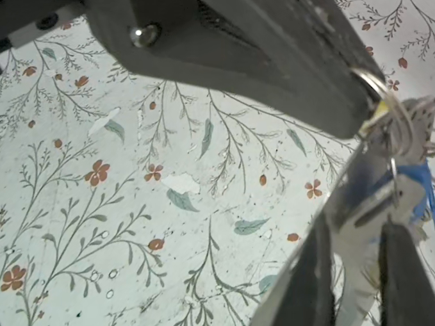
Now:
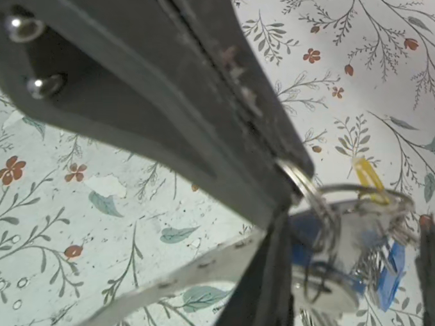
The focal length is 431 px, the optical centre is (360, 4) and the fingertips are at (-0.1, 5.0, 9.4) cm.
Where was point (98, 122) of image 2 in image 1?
[189, 63]
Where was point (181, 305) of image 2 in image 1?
[258, 293]
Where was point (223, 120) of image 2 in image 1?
[302, 33]
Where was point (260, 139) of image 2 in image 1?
[334, 51]
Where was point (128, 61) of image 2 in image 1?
out of view
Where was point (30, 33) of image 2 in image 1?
out of view
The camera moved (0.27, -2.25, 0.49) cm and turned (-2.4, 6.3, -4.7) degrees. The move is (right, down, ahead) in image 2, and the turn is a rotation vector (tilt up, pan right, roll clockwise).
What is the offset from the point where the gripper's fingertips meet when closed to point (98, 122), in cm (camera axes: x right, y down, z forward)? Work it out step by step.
Same point in image 1: (189, 63)
Lens distortion: small
Without the rotation = (189, 63) rotated by (2.4, -6.3, 4.7) degrees = (129, 30)
Disparity in y = 30 - 122 = -92 px
Pixels from centre = 30 - 4 = 26 px
Depth = (focal length * move down - pixels from centre * move ahead) / disparity = (431 * (-2.25) - 26 * 0.49) / (-92) = (-969.75 - 12.74) / (-92) = -982.49 / (-92) = 10.7 cm
Right of the camera = (x - centre x) * depth / focal length = (98 - 360) * 10.7 / 431 = -6.5 cm
Down from the camera = (y - centre y) * depth / focal length = (122 - 4) * 10.7 / 431 = 2.9 cm
Offset = (right, down, depth) - fingertips = (-6.5, 2.9, 10.7) - (-0.1, 5.0, 9.4) = (-6.4, -2.1, 1.3) cm
Between the fingers? no
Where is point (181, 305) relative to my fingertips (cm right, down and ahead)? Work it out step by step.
Same point in image 1: (258, 293)
Lens distortion: small
Without the rotation = (258, 293) rotated by (2.4, -6.3, 4.7) degrees = (187, 266)
Disparity in y = 266 - 305 = -39 px
Pixels from centre = 266 - 4 = 262 px
Depth = (focal length * move down - pixels from centre * move ahead) / disparity = (431 * (-2.25) - 262 * 0.49) / (-39) = (-969.75 - 128.38) / (-39) = -1098.13 / (-39) = 28.2 cm
Right of the camera ~ -11.8 cm
Down from the camera ~ 18.5 cm
Offset = (right, down, depth) - fingertips = (-11.8, 18.5, 28.2) - (-0.1, 5.0, 9.4) = (-11.7, 13.5, 18.8) cm
Between the fingers? no
